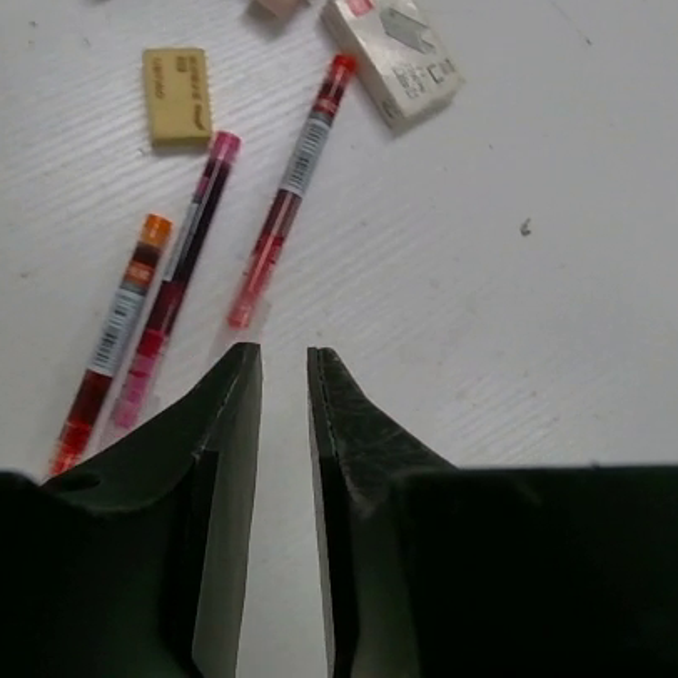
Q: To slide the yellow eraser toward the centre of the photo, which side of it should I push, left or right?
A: left
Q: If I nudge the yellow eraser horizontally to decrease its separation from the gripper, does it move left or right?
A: right
